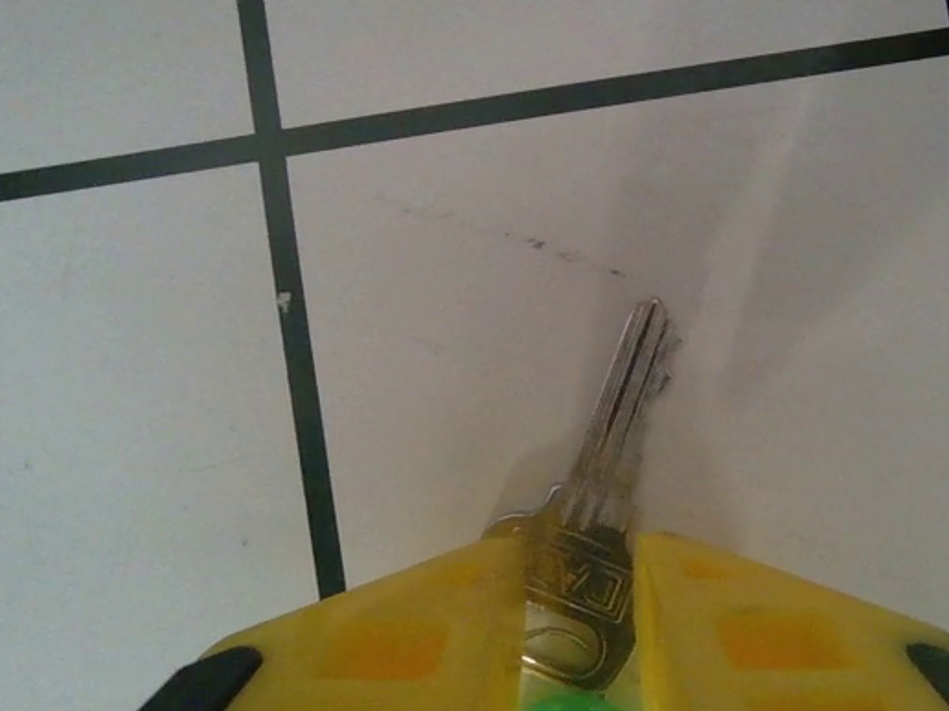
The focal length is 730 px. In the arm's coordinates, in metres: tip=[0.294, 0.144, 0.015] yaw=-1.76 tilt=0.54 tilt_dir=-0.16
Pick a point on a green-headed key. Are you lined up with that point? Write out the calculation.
Green-headed key: at (624, 397)
Where the gripper would land: (580, 563)
Gap right in the image ≈ 0.006 m
Gap up in the image ≈ 0.022 m
Image right, in the arm's axes = (cos(yaw), sin(yaw)) = (cos(-1.76), sin(-1.76)) = (-0.188, -0.982)
Image up, in the arm's axes = (-sin(yaw), cos(yaw)) = (0.982, -0.188)
Move = gap right × image right + gap up × image up = 0.006 × (-0.188, -0.982) + 0.022 × (0.982, -0.188) = (0.020, -0.010) m
Goal = tip + move = (0.294, 0.144) + (0.020, -0.010) = (0.314, 0.134) m
Length of the move = √(0.020² + (-0.010)²) = 0.022 m
Lined up (within 0.02 m)? 0.022 ≥ 0.02, so no
